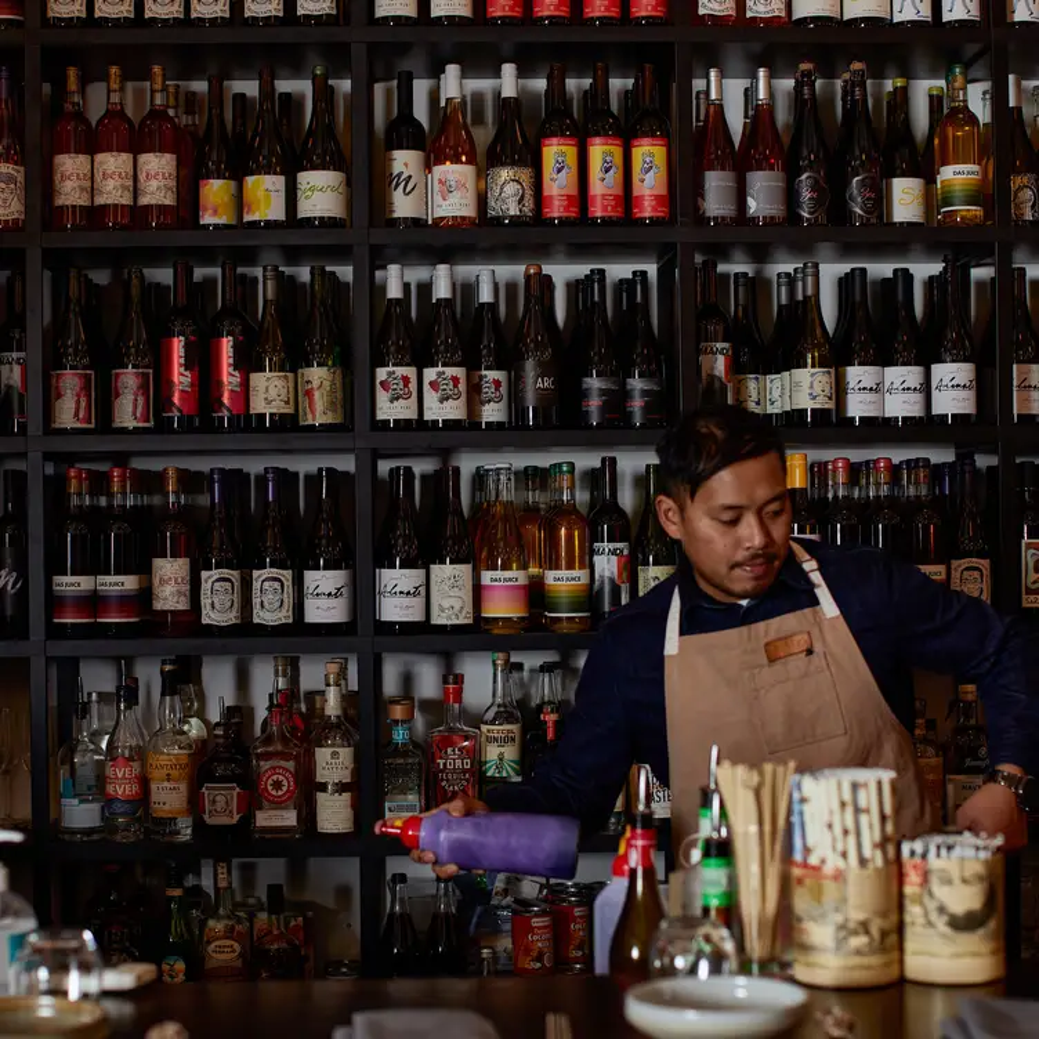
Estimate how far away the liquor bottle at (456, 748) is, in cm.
242.8
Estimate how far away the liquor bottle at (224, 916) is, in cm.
238.9
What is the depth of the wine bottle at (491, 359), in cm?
247.5
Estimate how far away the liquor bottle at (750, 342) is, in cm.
260.7
